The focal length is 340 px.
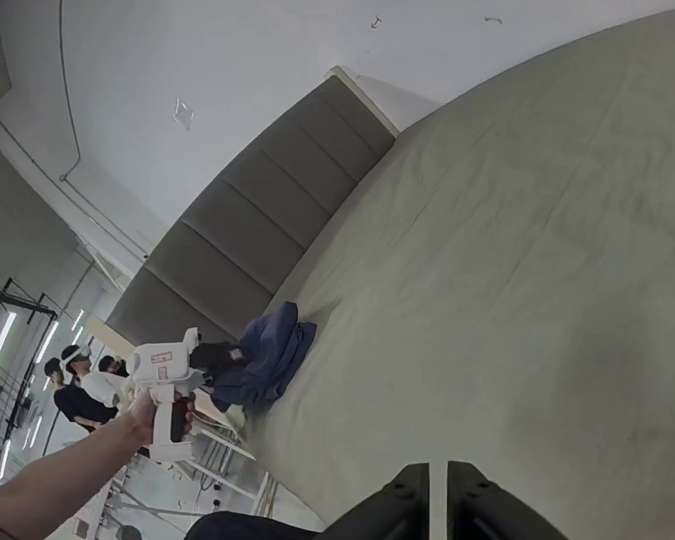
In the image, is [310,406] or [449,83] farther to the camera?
[449,83]

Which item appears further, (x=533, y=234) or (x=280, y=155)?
(x=280, y=155)

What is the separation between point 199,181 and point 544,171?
2676mm

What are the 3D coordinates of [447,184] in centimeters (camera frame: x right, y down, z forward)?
(17.6, -14.7, 54.6)

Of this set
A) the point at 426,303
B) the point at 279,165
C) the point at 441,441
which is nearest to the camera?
the point at 441,441

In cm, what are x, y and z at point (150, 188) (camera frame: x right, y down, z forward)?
(-196.8, -87.2, 327.6)

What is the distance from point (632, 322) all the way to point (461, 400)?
0.141 meters

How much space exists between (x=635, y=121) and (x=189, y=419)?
782 millimetres

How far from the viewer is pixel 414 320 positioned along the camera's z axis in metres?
0.360

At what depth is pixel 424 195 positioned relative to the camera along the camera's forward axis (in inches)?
23.16

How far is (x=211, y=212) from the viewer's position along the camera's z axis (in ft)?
3.045

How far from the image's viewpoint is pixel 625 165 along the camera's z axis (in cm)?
24.9

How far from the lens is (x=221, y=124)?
189.5cm

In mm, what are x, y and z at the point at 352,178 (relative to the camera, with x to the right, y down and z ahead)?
(41, -314, 1164)

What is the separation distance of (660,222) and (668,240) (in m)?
0.024

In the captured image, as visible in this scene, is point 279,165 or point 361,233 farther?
point 279,165

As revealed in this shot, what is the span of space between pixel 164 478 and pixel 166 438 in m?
2.964

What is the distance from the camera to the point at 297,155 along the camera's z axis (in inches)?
42.61

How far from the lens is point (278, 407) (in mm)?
498

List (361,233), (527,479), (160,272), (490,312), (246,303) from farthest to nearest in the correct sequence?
(246,303) → (160,272) → (361,233) → (490,312) → (527,479)

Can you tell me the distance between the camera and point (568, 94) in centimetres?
45.4

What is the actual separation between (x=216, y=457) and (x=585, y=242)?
7.400 ft

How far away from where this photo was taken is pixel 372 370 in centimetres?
36.0
